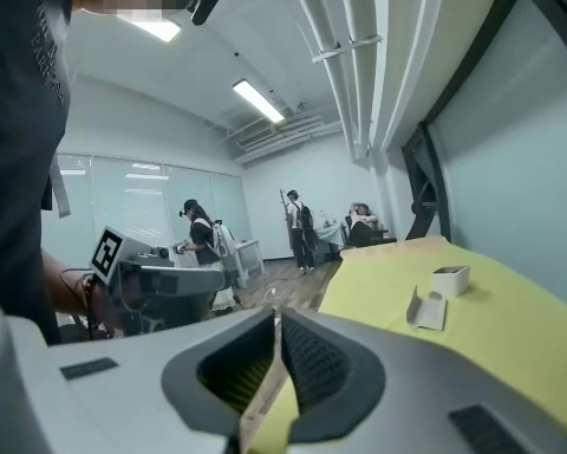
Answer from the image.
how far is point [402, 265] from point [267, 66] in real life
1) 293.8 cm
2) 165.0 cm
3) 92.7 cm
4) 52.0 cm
1
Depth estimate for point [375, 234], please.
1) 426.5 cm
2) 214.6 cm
2
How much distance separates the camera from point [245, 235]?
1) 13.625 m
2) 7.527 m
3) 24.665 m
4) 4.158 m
4
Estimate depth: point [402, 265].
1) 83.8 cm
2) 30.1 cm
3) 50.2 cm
1
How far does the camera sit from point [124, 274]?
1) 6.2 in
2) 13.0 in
1
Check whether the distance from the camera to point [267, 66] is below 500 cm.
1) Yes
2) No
1
